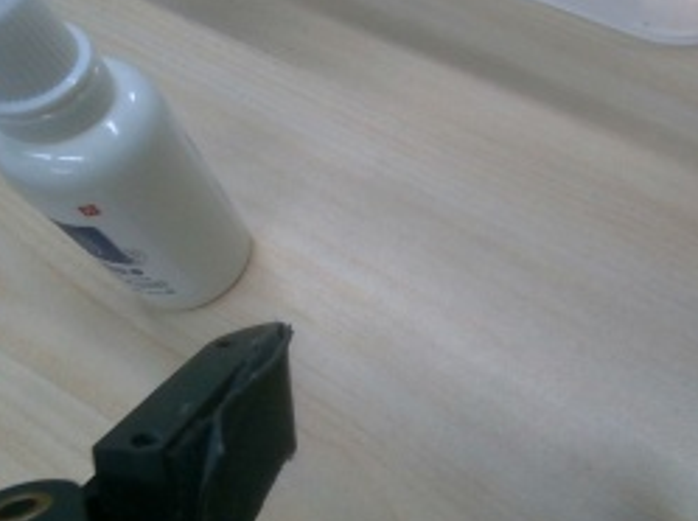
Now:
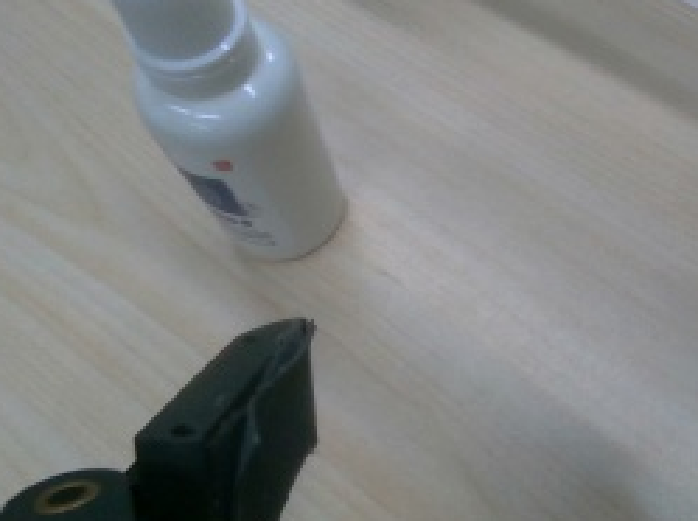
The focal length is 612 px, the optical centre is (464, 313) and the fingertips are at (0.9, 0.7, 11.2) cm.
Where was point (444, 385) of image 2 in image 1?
[361, 422]
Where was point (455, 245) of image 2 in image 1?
[367, 276]
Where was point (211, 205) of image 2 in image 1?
[98, 258]
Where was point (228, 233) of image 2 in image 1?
[126, 287]
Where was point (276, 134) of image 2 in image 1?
[146, 171]
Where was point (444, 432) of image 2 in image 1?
[365, 471]
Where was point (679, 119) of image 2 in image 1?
[587, 129]
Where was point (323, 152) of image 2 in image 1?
[214, 191]
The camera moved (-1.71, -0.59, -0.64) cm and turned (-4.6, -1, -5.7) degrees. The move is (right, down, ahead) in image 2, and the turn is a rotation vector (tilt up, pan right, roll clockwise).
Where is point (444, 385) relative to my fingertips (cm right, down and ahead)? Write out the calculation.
Match in image 1: (361, 422)
Lens distortion: small
With the camera's turn undone = (361, 422) rotated by (4.6, 1, 5.7) degrees = (365, 362)
Shift in x = 365 - 444 = -79 px
Pixels from centre = 365 - 464 = -99 px
Depth = (focal length · move right - pixels from centre · move ahead) / shift = (612 · (-1.71) - (-99) · (-0.64)) / (-79) = (-1046.52 - 63.36) / (-79) = -1109.88 / (-79) = 14.0 cm
Right of the camera = (x - centre x) · depth / focal length = (444 - 464) · 14.0 / 612 = -0.5 cm
Down from the camera = (y - centre y) · depth / focal length = (385 - 313) · 14.0 / 612 = 1.6 cm
From the fingertips = (right, down, depth) - fingertips = (-0.5, 1.6, 14.0) - (0.9, 0.7, 11.2) = (-1.4, 0.9, 2.8) cm
Is that point where the fingertips would close? no
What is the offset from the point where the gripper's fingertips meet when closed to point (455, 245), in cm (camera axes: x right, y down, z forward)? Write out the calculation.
Match in image 1: (367, 276)
Lens distortion: small
With the camera's turn undone = (367, 276) rotated by (4.6, 1, 5.7) degrees = (384, 218)
Shift in x = 384 - 455 = -71 px
Pixels from centre = 384 - 464 = -80 px
Depth = (focal length · move right - pixels from centre · move ahead) / shift = (612 · (-1.71) - (-80) · (-0.64)) / (-71) = (-1046.52 - 51.2) / (-71) = -1097.72 / (-71) = 15.5 cm
Right of the camera = (x - centre x) · depth / focal length = (455 - 464) · 15.5 / 612 = -0.2 cm
Down from the camera = (y - centre y) · depth / focal length = (245 - 313) · 15.5 / 612 = -1.7 cm
From the fingertips = (right, down, depth) - fingertips = (-0.2, -1.7, 15.5) - (0.9, 0.7, 11.2) = (-1.1, -2.4, 4.3) cm
Is that point where the fingertips would close? no
